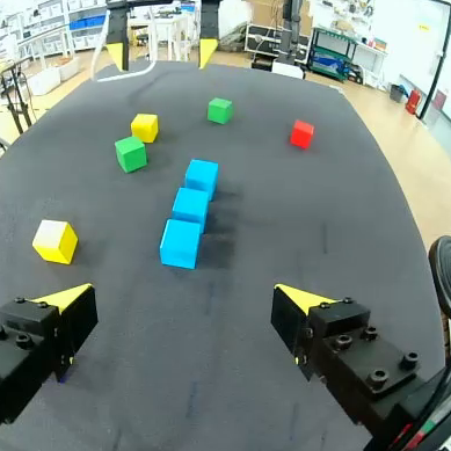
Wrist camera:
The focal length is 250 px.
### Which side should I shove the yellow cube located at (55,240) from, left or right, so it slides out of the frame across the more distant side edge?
left

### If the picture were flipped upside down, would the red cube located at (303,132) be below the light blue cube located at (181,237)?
yes

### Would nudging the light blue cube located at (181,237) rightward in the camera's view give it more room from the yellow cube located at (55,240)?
yes

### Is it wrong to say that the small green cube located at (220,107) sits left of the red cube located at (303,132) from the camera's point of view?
no

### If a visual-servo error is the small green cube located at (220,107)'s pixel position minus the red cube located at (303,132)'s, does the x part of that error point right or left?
left

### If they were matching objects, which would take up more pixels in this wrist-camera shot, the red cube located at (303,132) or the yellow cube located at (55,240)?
the yellow cube

